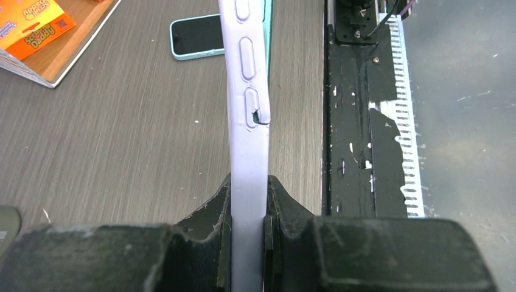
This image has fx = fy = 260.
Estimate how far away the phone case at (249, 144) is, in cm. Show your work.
Physical size ≈ 1.2 cm
Edges: (230, 146), (268, 144)
Size in pixels = √((268 - 230)² + (146 - 144)²) = 38 px
Distance = focal length · physical size / size in pixels = 260 · 1.2 / 38 = 8.2 cm
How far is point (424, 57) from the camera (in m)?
0.43
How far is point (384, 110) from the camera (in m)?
0.40
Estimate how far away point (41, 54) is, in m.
0.42
